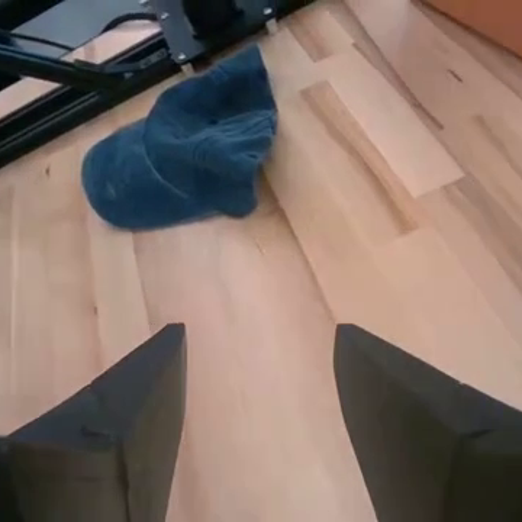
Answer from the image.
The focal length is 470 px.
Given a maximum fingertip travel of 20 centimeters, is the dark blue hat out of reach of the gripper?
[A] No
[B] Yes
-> [B]
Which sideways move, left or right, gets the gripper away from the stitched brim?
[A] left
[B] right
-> [B]
